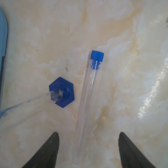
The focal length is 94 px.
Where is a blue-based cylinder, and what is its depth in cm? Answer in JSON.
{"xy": [61, 92], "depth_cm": 13.4}
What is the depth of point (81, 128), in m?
0.145
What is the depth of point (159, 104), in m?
0.114
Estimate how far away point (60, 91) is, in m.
0.134
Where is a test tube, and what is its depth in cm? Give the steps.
Position in the image: (87, 94)
Opposite edges: (73, 155), (97, 51)
Size in pixels = sqrt((97 - 73)^2 + (155 - 51)^2) = 107 px
Actual size ≈ 15.8 cm
Distance = focal length * actual size / size in pixels = 94 * 15.8 / 107 = 13.9 cm
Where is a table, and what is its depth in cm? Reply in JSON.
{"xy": [160, 101], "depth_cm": 11.4}
